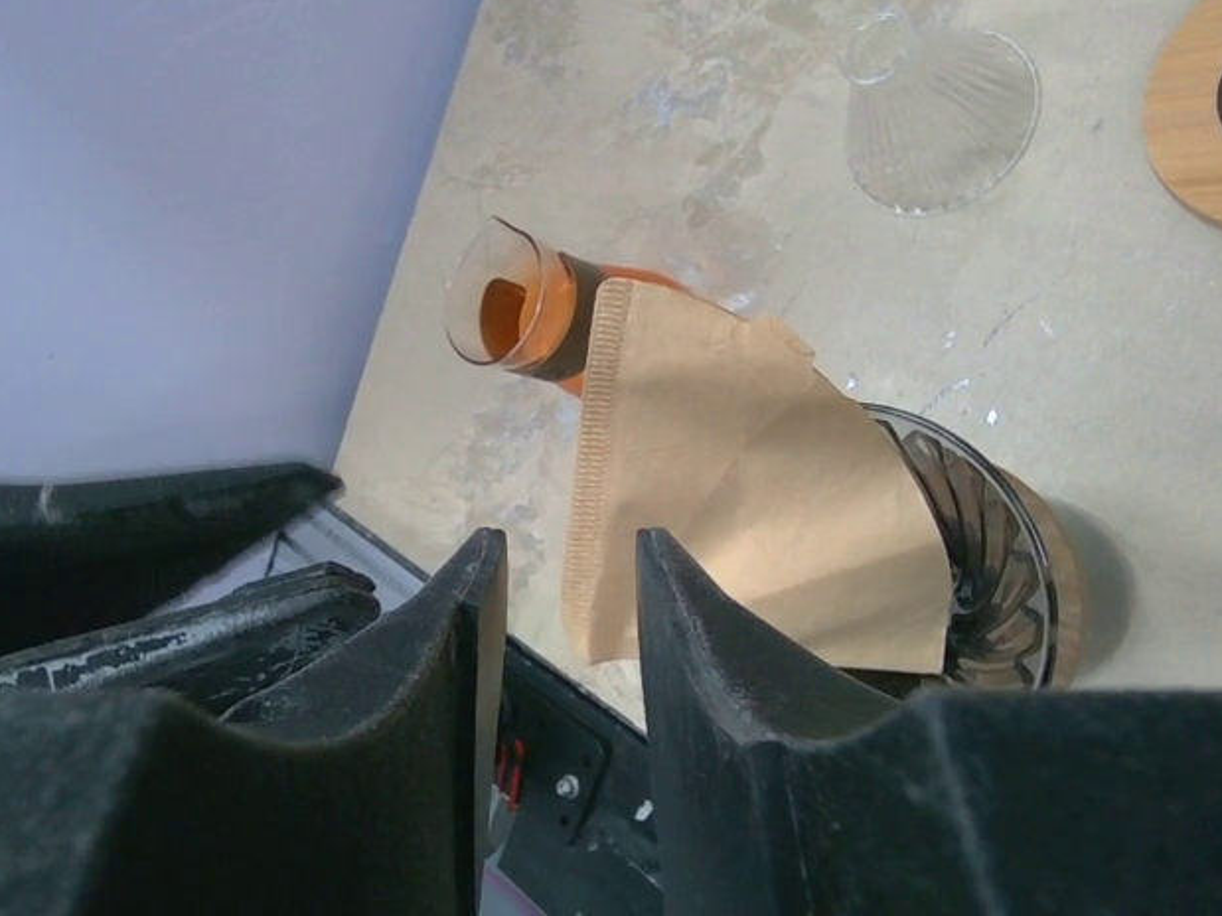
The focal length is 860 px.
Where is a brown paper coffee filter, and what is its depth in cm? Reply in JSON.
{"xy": [733, 457], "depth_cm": 23.8}
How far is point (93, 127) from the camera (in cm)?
55.1
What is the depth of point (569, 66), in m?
0.602
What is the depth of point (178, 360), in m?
0.640
